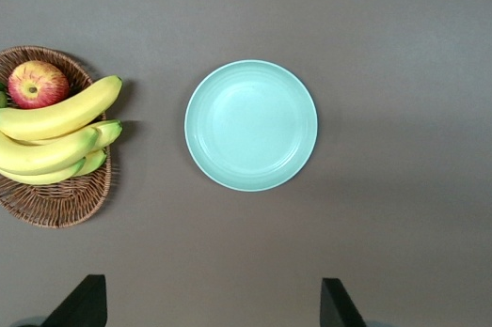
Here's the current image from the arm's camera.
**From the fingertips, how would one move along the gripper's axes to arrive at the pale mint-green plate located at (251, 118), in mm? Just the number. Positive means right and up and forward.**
(32, 92, 412)

